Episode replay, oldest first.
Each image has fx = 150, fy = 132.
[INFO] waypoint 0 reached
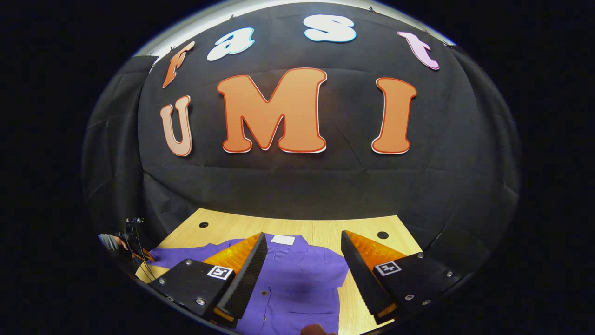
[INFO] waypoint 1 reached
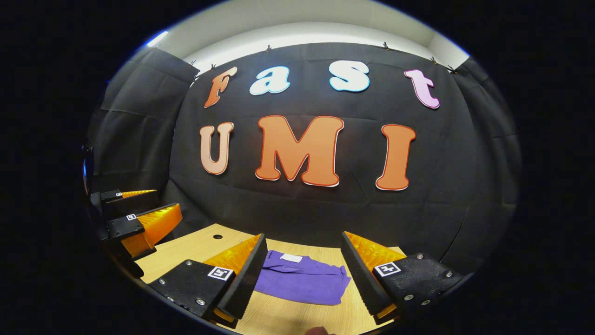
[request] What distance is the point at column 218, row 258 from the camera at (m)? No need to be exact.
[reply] 0.08 m
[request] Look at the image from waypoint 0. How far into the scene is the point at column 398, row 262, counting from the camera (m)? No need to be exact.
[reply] 0.06 m
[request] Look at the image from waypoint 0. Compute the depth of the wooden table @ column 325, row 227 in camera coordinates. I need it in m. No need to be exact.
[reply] 0.61 m
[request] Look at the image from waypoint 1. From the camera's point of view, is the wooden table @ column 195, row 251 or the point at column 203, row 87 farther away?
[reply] The point at column 203, row 87
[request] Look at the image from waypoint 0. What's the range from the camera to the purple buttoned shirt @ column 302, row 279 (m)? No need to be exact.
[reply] 0.34 m
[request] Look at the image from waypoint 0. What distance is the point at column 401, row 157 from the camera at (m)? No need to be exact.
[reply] 0.45 m
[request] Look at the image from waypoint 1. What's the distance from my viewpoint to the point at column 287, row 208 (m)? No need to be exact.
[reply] 0.64 m
